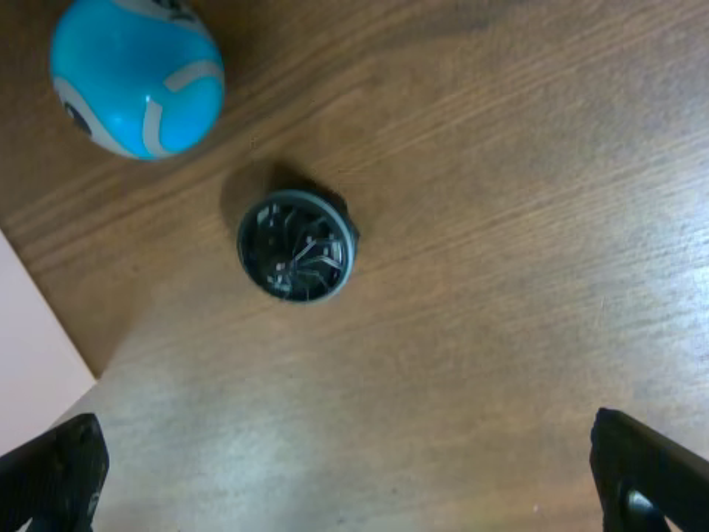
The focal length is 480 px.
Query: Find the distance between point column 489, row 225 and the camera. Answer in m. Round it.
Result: Looks like 0.21 m.
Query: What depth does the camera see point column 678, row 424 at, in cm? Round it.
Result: I'd estimate 23 cm.
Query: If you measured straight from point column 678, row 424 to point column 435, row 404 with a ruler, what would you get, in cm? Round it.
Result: About 11 cm apart.
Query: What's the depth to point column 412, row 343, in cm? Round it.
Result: 24 cm, roughly.
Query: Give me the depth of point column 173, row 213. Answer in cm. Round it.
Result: Estimated at 23 cm.
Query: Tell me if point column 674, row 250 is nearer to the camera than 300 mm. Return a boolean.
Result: true
